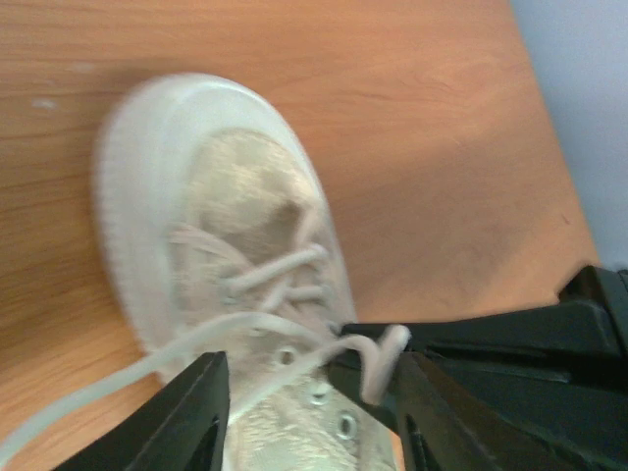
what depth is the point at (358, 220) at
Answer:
256 millimeters.
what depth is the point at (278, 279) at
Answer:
143 millimeters.
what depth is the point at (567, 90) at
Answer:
560 millimeters.
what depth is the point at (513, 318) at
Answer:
114 millimeters.
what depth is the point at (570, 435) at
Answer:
87 millimeters.
